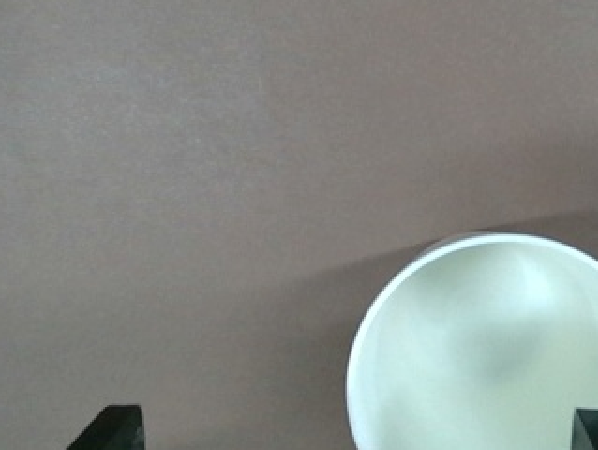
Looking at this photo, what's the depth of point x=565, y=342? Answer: Depth: 23.5 centimeters.
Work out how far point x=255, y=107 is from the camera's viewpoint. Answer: That's 25.5 centimeters.
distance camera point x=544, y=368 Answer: It's about 24.0 centimeters away.
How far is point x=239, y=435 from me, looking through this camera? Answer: 27.0 centimeters or so.
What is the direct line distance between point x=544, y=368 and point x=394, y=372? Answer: It's about 5.2 centimeters.
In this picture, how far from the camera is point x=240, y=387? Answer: 26.8 centimeters from the camera.
